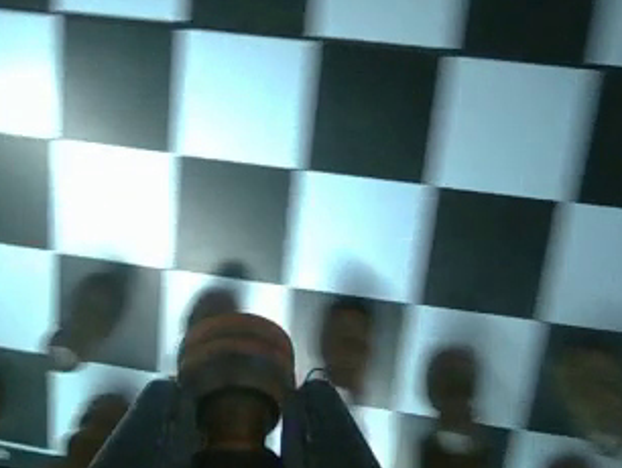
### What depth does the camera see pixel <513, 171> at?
~7.5 in

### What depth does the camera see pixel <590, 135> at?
~7.3 in

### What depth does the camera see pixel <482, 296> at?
~8.0 in

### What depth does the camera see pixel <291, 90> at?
~7.4 in

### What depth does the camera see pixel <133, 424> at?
~3.1 in

